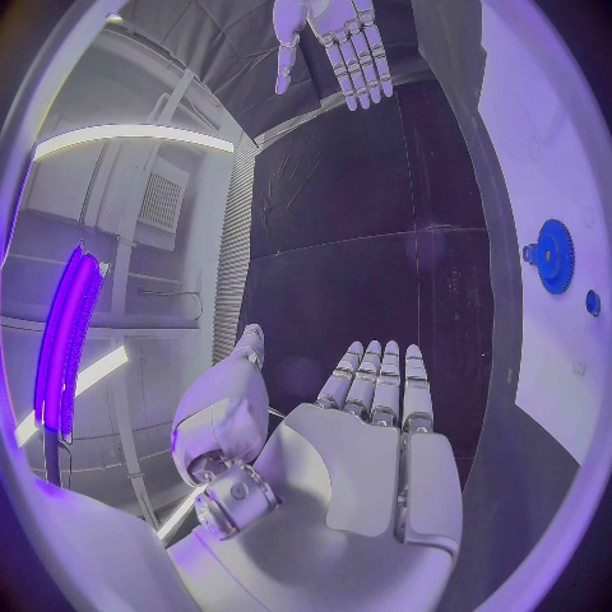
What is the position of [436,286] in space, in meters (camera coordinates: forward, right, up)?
(0.588, 0.518, 0.069)

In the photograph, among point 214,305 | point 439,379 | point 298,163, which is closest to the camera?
point 439,379

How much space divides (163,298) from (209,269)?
696 mm

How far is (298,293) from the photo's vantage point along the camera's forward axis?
91.1 cm

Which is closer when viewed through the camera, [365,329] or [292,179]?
[365,329]

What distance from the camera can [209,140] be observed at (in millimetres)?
1185

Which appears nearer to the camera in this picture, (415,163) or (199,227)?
(415,163)

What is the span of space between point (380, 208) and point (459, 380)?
0.686m

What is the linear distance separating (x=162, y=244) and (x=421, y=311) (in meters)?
2.188

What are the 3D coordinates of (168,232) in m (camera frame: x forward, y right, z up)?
(1.407, -1.462, 0.630)

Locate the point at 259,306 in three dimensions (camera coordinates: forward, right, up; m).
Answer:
(1.055, -0.305, 0.005)

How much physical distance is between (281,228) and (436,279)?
870mm

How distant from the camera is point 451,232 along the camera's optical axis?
0.544m

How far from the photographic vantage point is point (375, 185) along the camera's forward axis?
0.725 meters

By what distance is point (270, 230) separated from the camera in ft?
3.529

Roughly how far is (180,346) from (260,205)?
1421 mm

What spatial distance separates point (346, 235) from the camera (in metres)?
0.796

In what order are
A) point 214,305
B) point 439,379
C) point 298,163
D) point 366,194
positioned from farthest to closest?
1. point 214,305
2. point 298,163
3. point 366,194
4. point 439,379

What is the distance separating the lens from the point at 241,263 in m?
1.214

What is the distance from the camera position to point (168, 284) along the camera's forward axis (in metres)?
1.515

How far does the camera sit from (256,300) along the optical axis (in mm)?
1073

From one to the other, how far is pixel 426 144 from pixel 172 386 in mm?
2535

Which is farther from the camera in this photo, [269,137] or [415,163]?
[269,137]
